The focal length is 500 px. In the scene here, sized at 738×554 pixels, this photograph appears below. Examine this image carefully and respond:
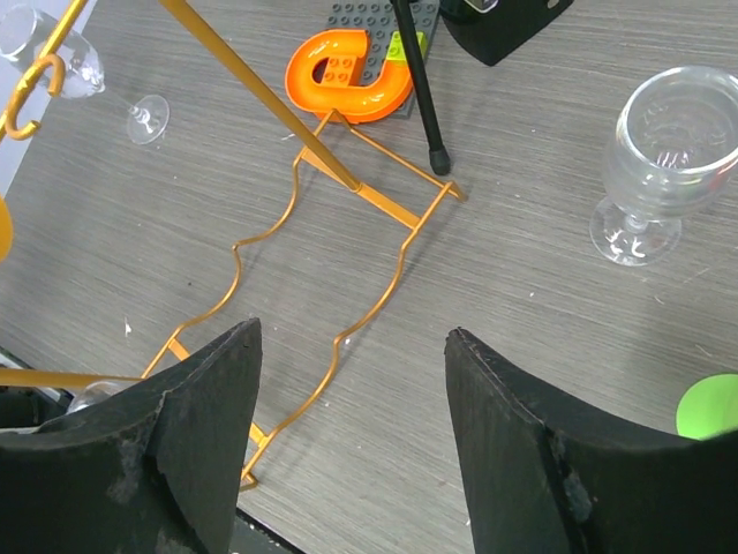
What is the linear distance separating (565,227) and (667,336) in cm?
11.6

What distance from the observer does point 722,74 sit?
251 mm

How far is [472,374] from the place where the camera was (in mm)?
115

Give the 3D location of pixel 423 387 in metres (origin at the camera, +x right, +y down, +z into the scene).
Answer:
(0.048, 0.098, 0.444)

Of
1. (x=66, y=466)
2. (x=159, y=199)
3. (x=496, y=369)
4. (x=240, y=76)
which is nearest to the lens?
(x=66, y=466)

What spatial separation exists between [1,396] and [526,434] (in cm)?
66.9

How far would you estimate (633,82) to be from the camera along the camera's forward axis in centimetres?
43.9

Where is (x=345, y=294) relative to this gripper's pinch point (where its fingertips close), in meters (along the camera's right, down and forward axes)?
(-0.017, 0.000, 0.340)

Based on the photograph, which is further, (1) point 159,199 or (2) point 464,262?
(1) point 159,199

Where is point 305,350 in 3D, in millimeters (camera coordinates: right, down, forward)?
(-63, 72, 491)

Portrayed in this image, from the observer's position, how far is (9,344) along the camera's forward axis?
0.64m

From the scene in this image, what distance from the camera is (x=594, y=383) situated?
1.309 ft

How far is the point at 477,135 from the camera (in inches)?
18.82

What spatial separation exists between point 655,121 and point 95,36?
757 millimetres

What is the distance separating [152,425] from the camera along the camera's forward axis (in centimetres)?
7.4

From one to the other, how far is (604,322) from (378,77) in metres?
0.31

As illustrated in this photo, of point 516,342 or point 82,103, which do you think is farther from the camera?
point 82,103

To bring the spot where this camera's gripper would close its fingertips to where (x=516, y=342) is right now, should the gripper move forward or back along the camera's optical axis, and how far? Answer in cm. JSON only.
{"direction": "forward", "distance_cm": 27.7}

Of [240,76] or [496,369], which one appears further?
[240,76]

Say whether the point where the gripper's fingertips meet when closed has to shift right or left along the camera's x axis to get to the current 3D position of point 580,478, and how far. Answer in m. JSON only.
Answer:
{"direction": "right", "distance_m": 0.031}

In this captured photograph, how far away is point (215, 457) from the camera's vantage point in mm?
104

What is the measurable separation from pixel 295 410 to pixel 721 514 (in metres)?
0.46

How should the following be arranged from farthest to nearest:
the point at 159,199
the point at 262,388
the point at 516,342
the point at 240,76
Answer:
the point at 159,199 > the point at 262,388 > the point at 516,342 > the point at 240,76

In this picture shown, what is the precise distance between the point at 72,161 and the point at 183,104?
19.0 centimetres

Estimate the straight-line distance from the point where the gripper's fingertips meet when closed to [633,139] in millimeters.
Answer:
212

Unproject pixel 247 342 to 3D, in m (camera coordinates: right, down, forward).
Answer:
(-0.032, 0.017, 0.131)

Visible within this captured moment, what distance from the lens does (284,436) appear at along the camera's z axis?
47.8cm
